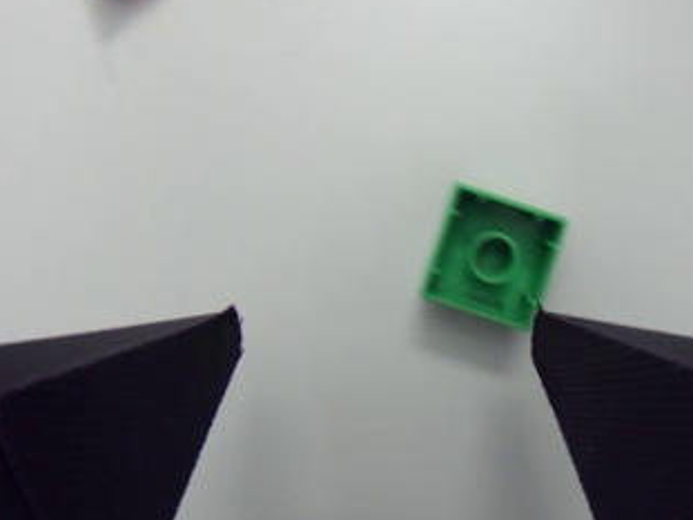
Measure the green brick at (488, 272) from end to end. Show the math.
Physical size ≈ 3.5 cm
Edges: (475, 313), (512, 201)
Size in pixels = √((512 - 475)² + (313 - 201)²) = 118 px
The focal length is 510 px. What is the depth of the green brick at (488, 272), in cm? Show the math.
Depth = focal length · physical size / size in pixels = 510 · 3.5 / 118 = 15.1 cm
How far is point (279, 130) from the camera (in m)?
0.159
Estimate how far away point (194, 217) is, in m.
0.163
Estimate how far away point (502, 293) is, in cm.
14.8
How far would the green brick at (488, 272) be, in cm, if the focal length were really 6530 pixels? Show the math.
Depth = focal length · physical size / size in pixels = 6530 · 3.5 / 118 = 193.7 cm
